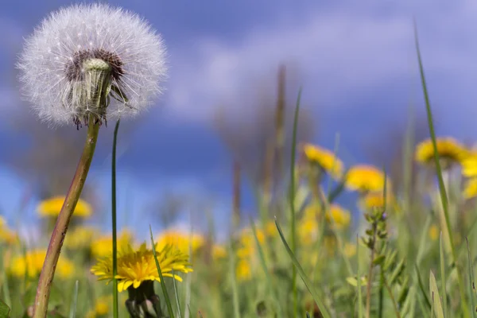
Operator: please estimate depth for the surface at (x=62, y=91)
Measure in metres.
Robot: 0.246
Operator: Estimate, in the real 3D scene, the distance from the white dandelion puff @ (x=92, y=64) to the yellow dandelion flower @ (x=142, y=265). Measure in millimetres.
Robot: 78
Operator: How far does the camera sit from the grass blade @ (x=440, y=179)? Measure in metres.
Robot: 0.256
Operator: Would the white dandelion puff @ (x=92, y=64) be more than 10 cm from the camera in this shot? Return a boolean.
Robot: True
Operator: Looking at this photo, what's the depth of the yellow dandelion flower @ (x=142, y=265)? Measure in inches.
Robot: 10.4
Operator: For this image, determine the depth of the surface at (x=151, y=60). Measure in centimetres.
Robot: 25.4
